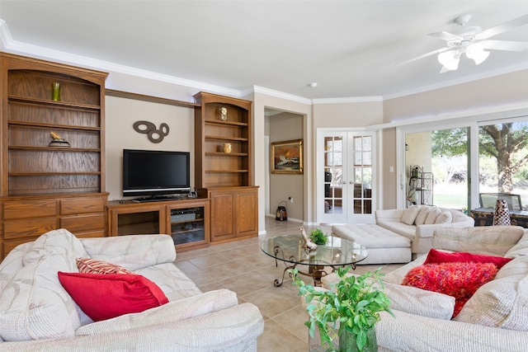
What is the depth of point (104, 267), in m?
1.447
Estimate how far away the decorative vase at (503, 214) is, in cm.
345.5
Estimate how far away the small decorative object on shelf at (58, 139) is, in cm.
328.9
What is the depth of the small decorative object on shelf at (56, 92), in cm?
327.5
